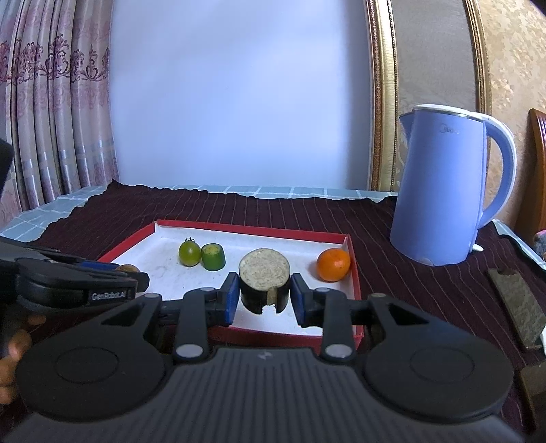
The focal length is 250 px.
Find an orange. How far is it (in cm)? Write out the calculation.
Pixel: (333, 264)
Edge pixels: (333, 248), (333, 282)
Span in the image = 282 - 248 = 34 px
Real span ≈ 4.1 cm
Depth = focal length · real span / span in the image = 250 · 4.1 / 34 = 30.1 cm
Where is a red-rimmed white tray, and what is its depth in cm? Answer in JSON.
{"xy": [355, 272], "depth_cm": 26.7}
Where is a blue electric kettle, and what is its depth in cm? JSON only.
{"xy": [450, 197], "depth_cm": 28.2}
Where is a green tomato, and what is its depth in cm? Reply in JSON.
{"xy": [189, 253], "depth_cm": 33.0}
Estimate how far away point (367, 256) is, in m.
0.349
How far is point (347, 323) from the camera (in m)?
0.069
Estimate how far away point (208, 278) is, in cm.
31.5
